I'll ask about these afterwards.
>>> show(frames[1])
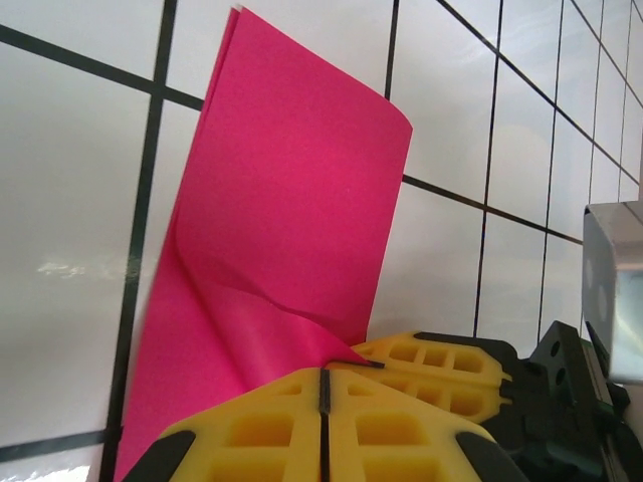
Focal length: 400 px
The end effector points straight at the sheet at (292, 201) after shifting 12 mm to the left and 20 mm up.
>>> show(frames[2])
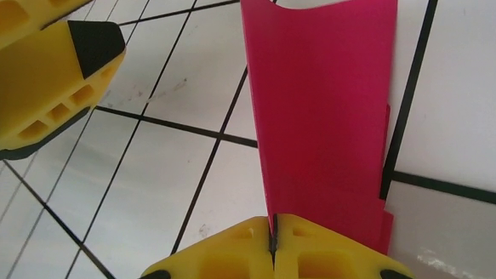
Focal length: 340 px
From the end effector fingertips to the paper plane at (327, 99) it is 75 mm.
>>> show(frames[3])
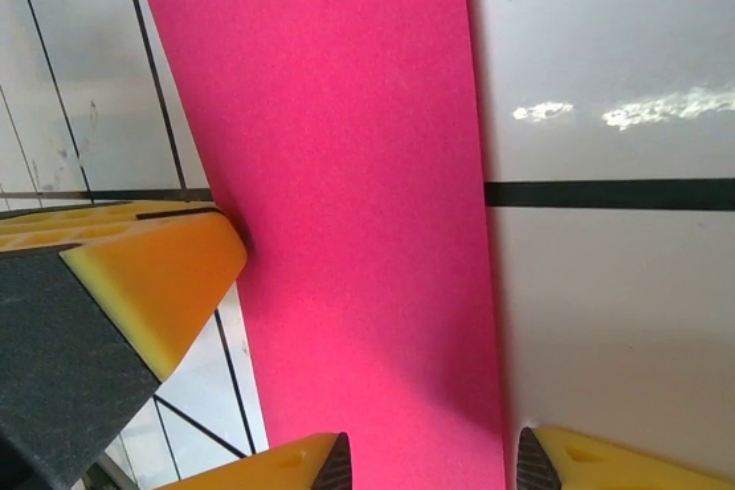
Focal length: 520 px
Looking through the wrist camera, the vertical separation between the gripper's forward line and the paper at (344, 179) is 40 mm up.
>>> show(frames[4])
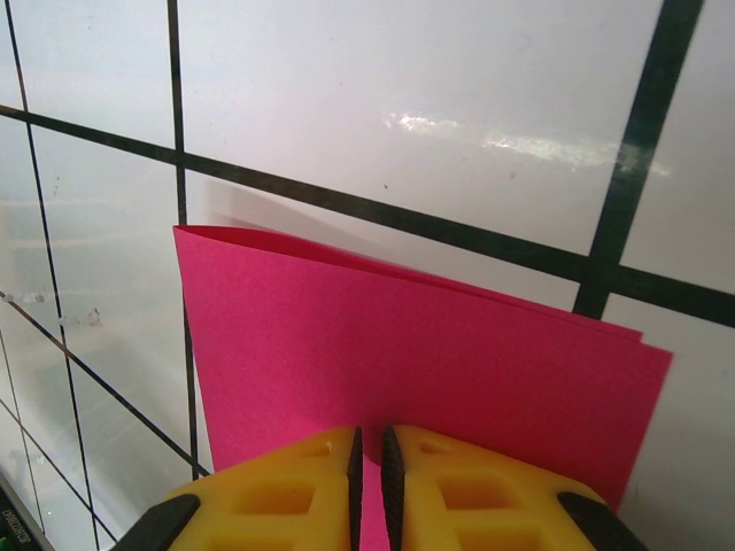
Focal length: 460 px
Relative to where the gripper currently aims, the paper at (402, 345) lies 4 mm to the right and 24 mm up.
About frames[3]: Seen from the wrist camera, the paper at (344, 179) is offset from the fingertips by 18 mm to the left.
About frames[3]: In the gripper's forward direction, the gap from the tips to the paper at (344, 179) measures 36 mm.
